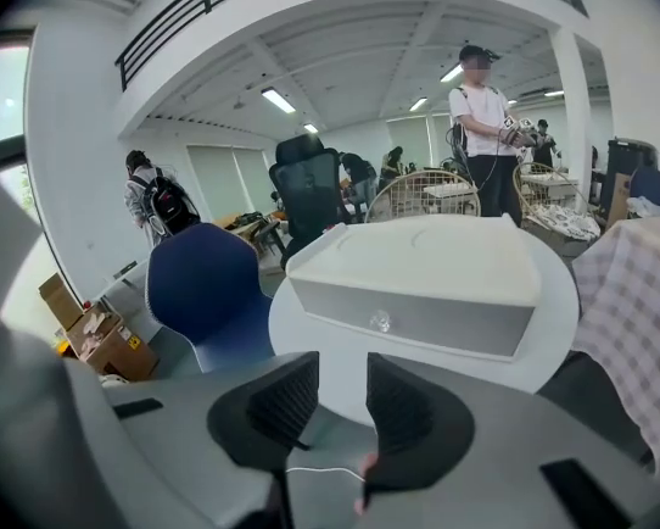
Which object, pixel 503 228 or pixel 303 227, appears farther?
pixel 303 227

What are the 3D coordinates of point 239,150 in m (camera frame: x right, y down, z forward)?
(-2.446, -2.993, 4.224)

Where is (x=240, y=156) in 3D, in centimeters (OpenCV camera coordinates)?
(-242.3, -285.0, 430.4)

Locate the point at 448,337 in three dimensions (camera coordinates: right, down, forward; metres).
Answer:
(0.096, 0.060, 0.127)

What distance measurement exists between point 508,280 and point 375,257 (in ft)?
0.407

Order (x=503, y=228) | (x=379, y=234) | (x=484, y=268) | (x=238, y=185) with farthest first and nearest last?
1. (x=238, y=185)
2. (x=379, y=234)
3. (x=503, y=228)
4. (x=484, y=268)

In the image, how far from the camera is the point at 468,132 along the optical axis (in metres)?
0.814

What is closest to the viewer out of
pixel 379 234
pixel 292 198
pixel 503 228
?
pixel 503 228

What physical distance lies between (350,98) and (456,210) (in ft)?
12.836

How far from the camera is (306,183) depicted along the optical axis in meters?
1.257

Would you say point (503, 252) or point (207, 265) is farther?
point (207, 265)

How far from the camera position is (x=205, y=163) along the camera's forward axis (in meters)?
3.126

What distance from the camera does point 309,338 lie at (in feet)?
0.697

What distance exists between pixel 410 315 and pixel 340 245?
0.462 feet

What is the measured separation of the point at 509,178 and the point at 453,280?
1.357 meters

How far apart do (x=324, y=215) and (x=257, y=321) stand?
2.947 ft

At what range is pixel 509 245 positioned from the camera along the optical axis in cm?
12.2

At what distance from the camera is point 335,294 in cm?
18.5

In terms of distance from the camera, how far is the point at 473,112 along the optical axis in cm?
71.3

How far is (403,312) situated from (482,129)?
1.294m

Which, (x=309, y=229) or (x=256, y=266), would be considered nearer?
(x=256, y=266)

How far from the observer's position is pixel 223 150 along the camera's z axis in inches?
144.29

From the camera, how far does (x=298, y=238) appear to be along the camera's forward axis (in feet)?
4.422
